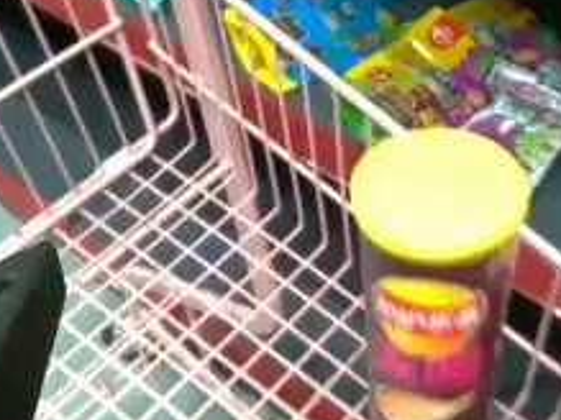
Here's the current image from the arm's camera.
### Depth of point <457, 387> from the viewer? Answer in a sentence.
That's 0.368 m.

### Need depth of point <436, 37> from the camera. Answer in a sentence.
The depth is 0.800 m.

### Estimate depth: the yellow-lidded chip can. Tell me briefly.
Maybe 0.331 m.

